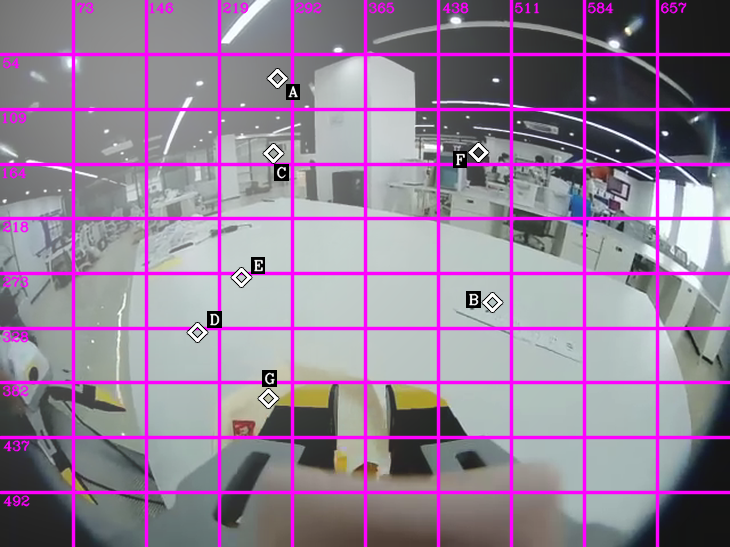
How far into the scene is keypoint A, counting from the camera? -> 283.2 cm.
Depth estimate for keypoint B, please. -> 47.4 cm.
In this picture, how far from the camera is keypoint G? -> 26.9 cm.
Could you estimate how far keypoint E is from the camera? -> 58.8 cm.
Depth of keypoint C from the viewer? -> 586.1 cm.
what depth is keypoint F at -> 365.2 cm.
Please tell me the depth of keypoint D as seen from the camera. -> 38.3 cm.
